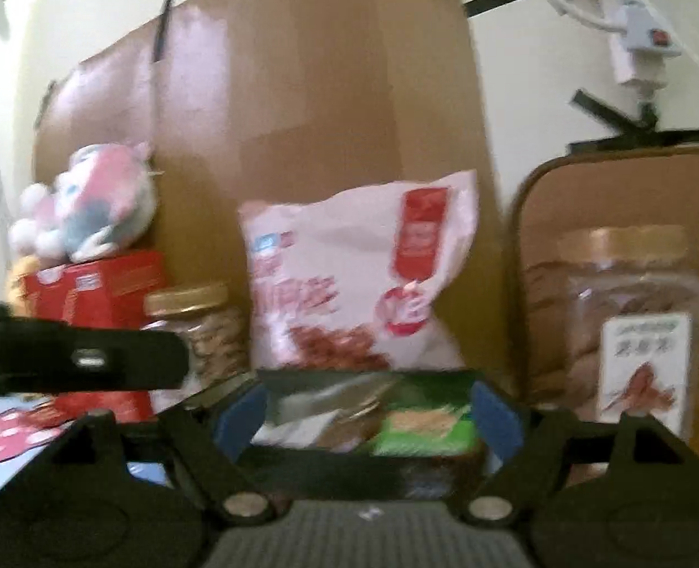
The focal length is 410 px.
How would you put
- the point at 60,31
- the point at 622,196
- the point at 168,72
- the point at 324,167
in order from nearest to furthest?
the point at 622,196, the point at 324,167, the point at 168,72, the point at 60,31

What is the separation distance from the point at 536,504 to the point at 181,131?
1.747 ft

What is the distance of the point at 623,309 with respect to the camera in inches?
7.63

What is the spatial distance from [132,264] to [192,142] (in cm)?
16.6

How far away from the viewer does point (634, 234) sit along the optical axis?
0.649ft

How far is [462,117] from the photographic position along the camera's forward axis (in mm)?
359

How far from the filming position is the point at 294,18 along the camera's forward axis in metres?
0.393

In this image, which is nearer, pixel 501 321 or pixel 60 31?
pixel 501 321

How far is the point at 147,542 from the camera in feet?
0.149

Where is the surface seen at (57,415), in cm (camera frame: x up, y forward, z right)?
(-17.1, 42.6, -38.8)

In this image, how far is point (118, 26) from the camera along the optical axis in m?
0.494

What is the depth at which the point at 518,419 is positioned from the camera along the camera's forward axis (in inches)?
3.39

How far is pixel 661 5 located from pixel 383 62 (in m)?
0.288

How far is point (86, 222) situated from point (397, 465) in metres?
0.419

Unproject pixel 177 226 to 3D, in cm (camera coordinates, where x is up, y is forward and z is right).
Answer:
(7.3, 48.9, -21.9)

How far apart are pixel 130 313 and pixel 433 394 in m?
0.329

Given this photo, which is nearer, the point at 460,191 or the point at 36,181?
the point at 460,191

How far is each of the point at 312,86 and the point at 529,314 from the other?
31.7cm

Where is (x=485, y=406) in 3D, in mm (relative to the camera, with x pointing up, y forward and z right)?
(-34, 106, 37)

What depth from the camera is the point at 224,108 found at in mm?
442

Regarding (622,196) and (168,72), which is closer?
(622,196)

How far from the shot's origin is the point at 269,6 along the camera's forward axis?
0.401m

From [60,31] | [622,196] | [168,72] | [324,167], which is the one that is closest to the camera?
[622,196]
